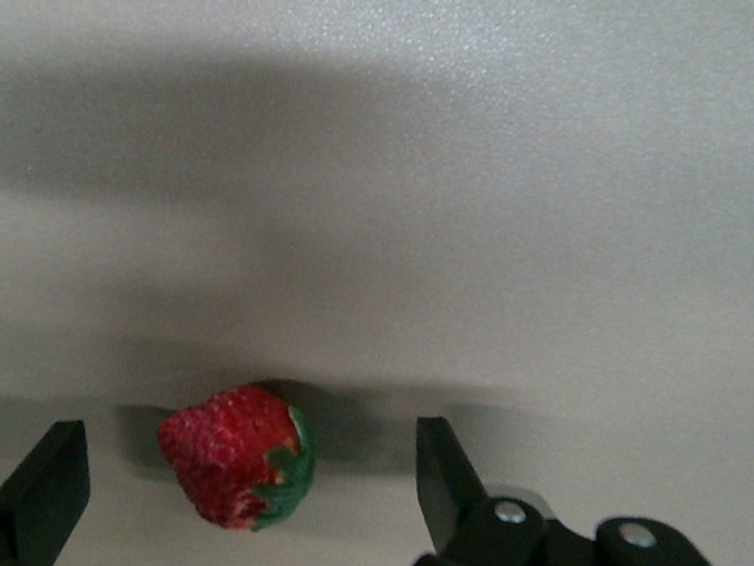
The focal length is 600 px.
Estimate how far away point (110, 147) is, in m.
0.14
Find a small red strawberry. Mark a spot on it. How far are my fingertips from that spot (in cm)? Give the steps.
Where the fingertips would meet: pixel (252, 434), depth ≈ 16.4 cm
Small red strawberry: pixel (238, 449), depth ≈ 14.0 cm
Ahead = object depth - fingertip depth = 14.0 - 16.4 = -2.4 cm
Right of the fingertips ≈ -0.2 cm
Down from the fingertips ≈ -0.5 cm
Distance = √(ahead² + right² + down²) = √((-2.4)² + (-0.2)² + (-0.5)²) = 2.5 cm
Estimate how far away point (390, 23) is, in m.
0.13
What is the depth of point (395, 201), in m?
0.14
